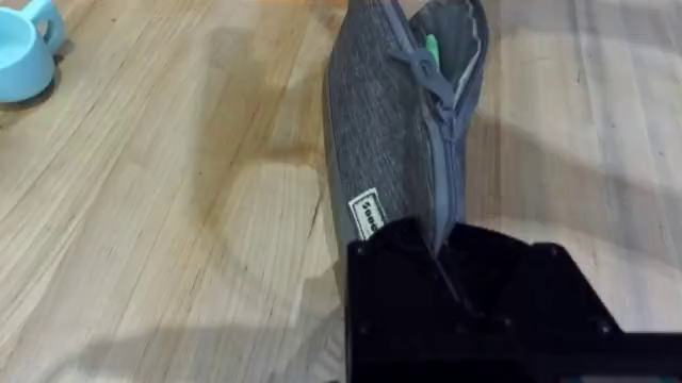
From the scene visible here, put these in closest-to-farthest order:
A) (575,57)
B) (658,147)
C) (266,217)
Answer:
1. (266,217)
2. (658,147)
3. (575,57)

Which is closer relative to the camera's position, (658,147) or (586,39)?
(658,147)

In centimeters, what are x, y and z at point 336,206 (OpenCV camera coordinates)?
(-0.1, 0.8, 26.9)

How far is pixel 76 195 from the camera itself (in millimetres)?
245

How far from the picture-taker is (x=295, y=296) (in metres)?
0.241

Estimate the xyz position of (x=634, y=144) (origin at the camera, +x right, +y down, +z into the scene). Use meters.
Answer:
(0.268, -0.046, 0.351)

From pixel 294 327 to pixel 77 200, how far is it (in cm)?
15.8

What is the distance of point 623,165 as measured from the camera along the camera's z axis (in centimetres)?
33.7

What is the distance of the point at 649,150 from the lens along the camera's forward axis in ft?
1.150

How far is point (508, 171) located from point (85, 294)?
1.002 feet

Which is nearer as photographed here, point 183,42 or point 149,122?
point 149,122

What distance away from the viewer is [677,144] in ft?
1.182

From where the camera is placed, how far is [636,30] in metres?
0.430

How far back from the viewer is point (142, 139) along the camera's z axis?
0.885ft

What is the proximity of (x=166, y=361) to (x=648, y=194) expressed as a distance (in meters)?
0.385

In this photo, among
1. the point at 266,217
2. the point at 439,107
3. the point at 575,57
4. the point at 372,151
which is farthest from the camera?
the point at 575,57

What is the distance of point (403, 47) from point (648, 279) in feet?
0.837

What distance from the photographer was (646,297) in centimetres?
28.3

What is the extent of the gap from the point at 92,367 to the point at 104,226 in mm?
81

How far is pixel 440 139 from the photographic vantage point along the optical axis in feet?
0.658

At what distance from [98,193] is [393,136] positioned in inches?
7.46

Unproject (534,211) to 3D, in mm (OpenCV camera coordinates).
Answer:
(152, 12, 300)

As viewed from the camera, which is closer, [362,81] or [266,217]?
[362,81]
